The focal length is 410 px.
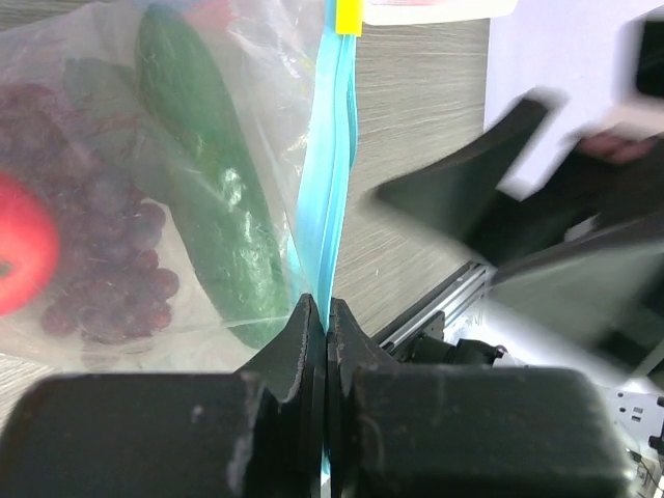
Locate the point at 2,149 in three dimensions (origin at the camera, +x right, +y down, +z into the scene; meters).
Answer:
(-0.193, -0.059, 0.235)

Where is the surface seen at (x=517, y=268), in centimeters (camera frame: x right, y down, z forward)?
(6.2, 0.6, 13.6)

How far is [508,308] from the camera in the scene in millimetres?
137

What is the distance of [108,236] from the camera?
288mm

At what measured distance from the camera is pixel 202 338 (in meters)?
0.342

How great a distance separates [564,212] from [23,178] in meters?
0.315

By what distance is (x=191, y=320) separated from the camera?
0.334 meters

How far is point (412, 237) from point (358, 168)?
0.181 metres

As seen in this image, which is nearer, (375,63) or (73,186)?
(73,186)

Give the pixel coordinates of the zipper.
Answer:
(327, 187)

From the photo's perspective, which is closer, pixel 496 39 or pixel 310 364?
pixel 310 364

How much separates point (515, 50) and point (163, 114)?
25.72 inches

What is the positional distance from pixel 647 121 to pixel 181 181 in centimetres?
29.7

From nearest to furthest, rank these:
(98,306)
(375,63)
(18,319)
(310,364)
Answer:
(310,364), (18,319), (98,306), (375,63)

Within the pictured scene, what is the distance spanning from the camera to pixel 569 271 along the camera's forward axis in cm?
13.7

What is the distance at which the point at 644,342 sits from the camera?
0.155m

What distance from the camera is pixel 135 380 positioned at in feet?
0.111

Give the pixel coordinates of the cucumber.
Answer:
(208, 197)

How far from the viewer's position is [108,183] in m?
0.281
